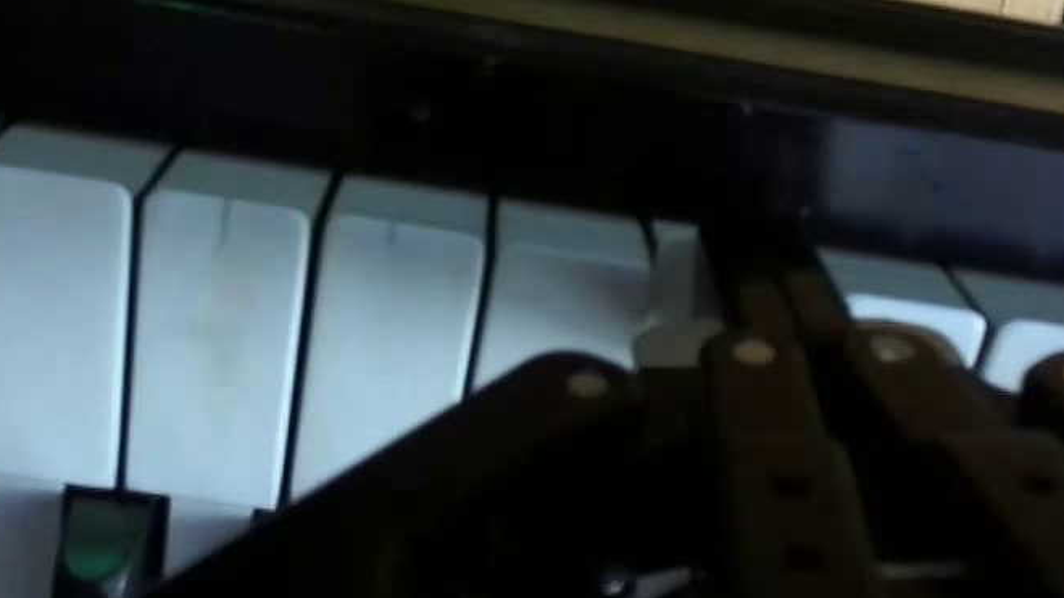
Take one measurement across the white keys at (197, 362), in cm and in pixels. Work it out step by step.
Actual size ≈ 2.2 cm
Edges: (134, 352), (293, 377)
Size in pixels = sqrt((293 - 134)^2 + (377 - 352)^2) = 161 px
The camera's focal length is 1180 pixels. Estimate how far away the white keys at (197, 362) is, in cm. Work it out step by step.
Depth = focal length * actual size / size in pixels = 1180 * 2.2 / 161 = 16.1 cm
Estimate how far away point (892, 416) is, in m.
0.114
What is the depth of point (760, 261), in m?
0.151
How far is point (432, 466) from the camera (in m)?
0.107
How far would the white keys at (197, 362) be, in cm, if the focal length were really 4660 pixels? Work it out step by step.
Depth = focal length * actual size / size in pixels = 4660 * 2.2 / 161 = 63.7 cm
